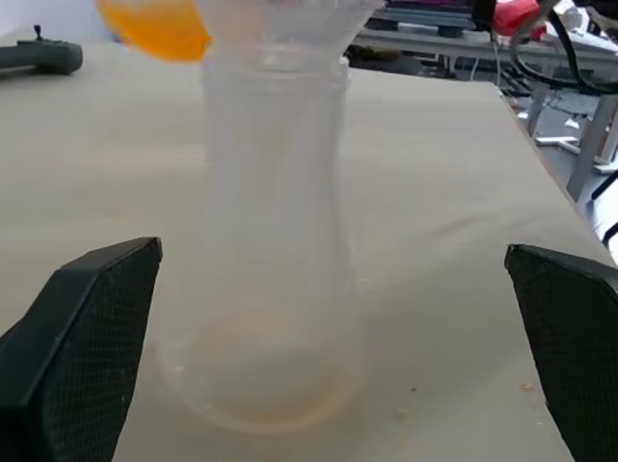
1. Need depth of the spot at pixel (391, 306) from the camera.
26.3 centimeters
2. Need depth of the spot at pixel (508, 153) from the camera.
49.6 centimeters
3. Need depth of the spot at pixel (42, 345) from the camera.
6.1 centimeters
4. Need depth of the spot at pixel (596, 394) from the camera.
7.4 centimeters
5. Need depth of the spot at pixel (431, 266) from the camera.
30.2 centimeters
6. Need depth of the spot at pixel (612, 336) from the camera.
7.1 centimeters
